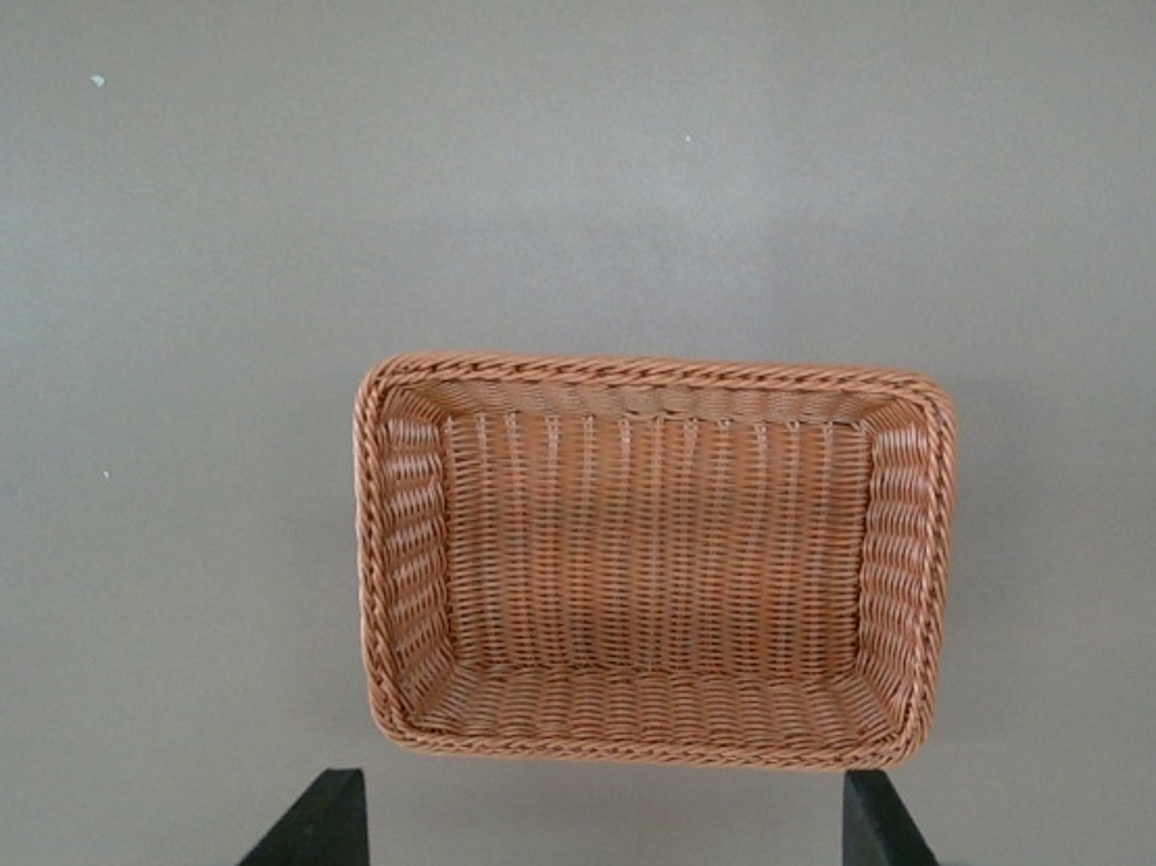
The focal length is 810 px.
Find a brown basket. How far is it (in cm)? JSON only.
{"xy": [631, 560], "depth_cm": 53.3}
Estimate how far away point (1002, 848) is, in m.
0.569
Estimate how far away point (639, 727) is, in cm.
50.9
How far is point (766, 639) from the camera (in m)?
0.541
